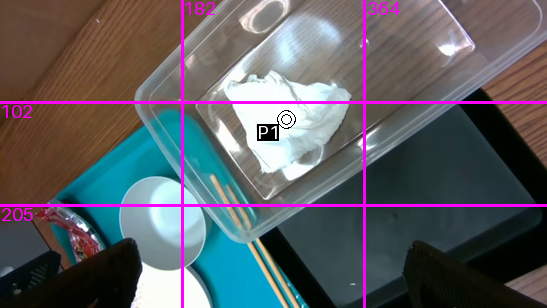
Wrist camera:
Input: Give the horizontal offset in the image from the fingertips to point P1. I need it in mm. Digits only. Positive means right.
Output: +16
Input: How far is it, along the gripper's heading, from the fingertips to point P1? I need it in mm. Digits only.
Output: 224
